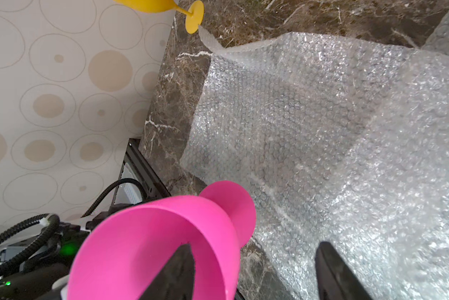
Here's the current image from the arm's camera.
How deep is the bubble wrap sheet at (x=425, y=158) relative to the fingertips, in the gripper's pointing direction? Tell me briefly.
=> About 13.0 centimetres.
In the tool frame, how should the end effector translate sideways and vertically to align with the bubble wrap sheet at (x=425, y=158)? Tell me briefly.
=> Shift 16.4 centimetres right and 4.7 centimetres down.
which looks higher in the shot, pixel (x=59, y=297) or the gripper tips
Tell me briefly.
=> The gripper tips are higher in the shot.
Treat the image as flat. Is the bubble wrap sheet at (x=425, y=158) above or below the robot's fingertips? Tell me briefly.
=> The bubble wrap sheet at (x=425, y=158) appears above the robot's fingertips in the image.
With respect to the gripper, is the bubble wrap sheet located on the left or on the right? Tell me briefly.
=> Right.
